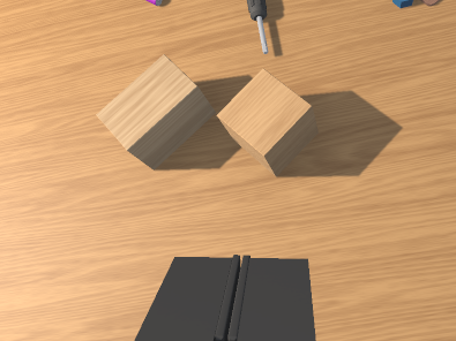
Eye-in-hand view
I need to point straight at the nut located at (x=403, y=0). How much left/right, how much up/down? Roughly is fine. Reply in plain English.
12 centimeters to the right and 9 centimeters up, then it's aligned.
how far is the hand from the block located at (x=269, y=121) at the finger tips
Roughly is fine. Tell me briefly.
27 centimeters in a straight line.
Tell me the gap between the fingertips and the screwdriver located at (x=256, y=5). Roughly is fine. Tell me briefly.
The fingertips are 40 centimeters from the screwdriver located at (x=256, y=5).
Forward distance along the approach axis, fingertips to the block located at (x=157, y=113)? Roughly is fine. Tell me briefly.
The block located at (x=157, y=113): 29 centimeters.
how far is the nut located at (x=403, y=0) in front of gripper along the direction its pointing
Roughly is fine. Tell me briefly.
38 centimeters in the pointing direction.
